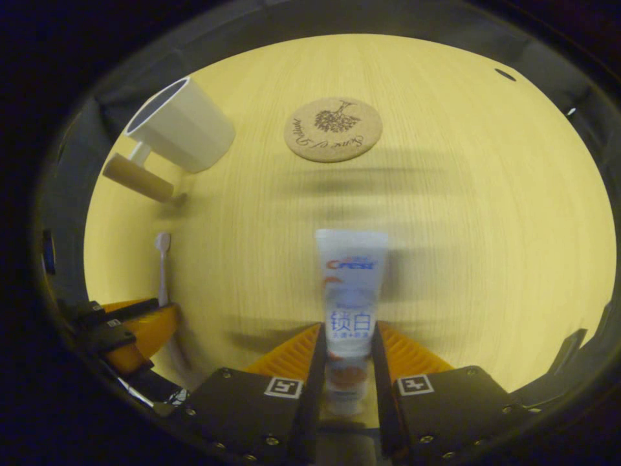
Which one is closer to the lens, point (440, 306) or point (314, 179), in this image?
Answer: Point (440, 306).
what depth is point (307, 129) at
Report lengths in centimeters. No need to be exact.
Answer: 18 cm.
How long would a straight line from point (315, 143) to the coaster located at (333, 130) be, in centimeters? No need to be exact.
Answer: 2 cm.
Please report the distance between the lens and the coaster located at (333, 130). Report lengths in centimeters. No need to be exact.
Answer: 17 cm.
depth from camera for point (309, 239)
Report lengths in centimeters. No need to be exact.
Answer: 16 cm.
please estimate depth for point (315, 143)
Report lengths in centimeters. No need to be exact.
Answer: 17 cm.
